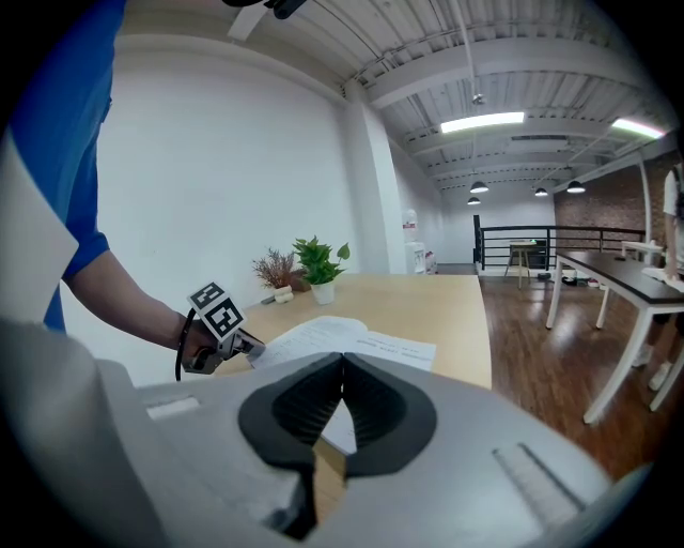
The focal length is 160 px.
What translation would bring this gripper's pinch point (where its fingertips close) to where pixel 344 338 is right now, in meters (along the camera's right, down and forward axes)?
(0.009, 0.117, 0.290)

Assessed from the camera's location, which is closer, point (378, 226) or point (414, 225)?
point (378, 226)

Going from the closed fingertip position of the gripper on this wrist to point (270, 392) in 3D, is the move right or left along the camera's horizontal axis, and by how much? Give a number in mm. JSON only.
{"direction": "left", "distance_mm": 23}

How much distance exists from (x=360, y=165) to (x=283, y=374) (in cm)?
182.3

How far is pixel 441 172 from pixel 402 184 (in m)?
2.62

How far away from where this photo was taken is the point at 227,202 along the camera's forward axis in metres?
0.72

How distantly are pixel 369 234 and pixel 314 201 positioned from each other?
2.204ft

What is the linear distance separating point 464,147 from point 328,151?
3.96 m

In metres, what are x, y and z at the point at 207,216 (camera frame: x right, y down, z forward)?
(-0.692, -0.285, 0.652)

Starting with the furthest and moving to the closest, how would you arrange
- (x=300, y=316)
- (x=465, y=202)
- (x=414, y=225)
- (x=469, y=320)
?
(x=465, y=202), (x=414, y=225), (x=300, y=316), (x=469, y=320)

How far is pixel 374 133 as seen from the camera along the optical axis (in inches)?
56.48

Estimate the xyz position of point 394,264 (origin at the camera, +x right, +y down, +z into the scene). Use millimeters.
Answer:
(550, -85, 1691)

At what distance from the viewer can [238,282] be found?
792mm

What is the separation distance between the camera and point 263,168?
855 millimetres

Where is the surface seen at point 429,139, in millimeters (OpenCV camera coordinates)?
(1769, -2765, 2549)

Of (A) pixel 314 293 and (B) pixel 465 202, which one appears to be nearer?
(A) pixel 314 293

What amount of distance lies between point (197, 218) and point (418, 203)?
12.824 feet

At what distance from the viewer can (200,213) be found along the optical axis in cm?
62.2

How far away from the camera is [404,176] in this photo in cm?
279.2

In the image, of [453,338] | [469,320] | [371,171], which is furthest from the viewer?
[371,171]

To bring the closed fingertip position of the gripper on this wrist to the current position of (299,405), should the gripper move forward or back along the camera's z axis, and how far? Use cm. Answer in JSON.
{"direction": "back", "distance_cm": 4.4}

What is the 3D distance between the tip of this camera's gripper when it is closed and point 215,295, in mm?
239

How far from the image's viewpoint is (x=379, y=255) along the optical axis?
161.6 cm

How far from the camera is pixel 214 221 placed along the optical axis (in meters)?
0.68

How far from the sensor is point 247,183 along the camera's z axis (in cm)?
79.4

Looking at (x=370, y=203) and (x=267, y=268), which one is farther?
(x=370, y=203)

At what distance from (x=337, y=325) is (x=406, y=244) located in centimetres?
189.0
